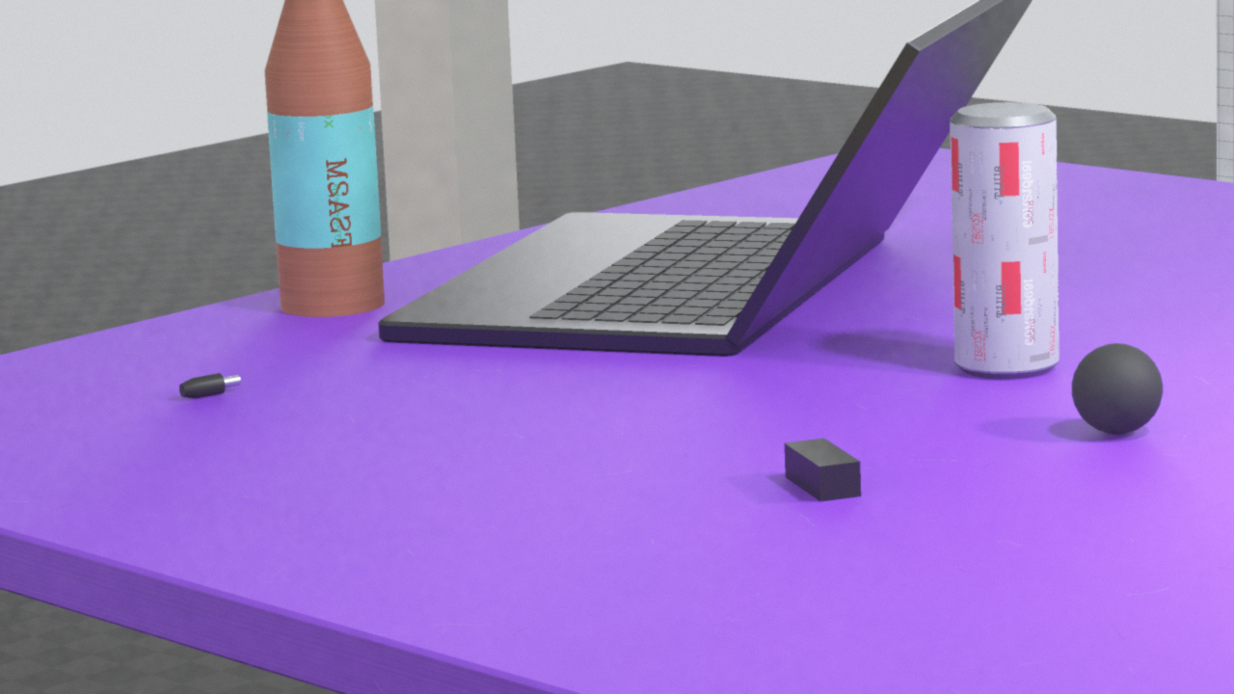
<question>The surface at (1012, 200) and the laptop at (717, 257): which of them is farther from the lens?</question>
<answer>the laptop at (717, 257)</answer>
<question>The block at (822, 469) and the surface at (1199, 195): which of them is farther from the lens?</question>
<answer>the surface at (1199, 195)</answer>
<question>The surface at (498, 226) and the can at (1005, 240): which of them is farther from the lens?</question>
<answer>the surface at (498, 226)</answer>
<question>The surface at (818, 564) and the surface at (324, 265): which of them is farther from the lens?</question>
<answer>the surface at (324, 265)</answer>
